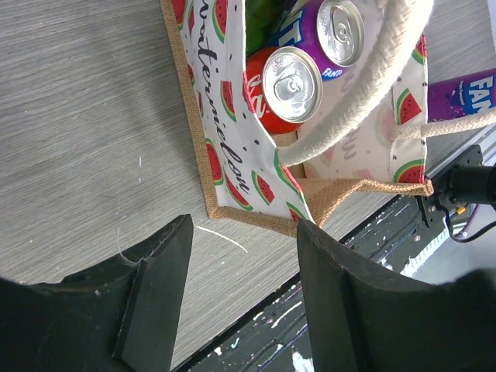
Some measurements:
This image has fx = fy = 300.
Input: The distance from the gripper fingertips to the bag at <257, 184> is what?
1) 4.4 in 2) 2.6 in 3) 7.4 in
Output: 2
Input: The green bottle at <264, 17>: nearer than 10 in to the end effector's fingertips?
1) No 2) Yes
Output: 2
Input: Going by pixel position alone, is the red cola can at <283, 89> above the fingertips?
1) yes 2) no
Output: 1
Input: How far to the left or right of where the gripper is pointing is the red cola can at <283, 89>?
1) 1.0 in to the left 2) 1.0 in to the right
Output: 2
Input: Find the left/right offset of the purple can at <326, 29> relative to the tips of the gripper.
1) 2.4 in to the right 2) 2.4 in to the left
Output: 1
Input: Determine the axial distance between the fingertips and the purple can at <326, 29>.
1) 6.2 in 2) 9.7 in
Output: 1
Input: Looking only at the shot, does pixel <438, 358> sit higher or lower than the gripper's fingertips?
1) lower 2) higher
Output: 1
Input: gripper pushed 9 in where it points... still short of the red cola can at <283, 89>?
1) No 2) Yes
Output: 1
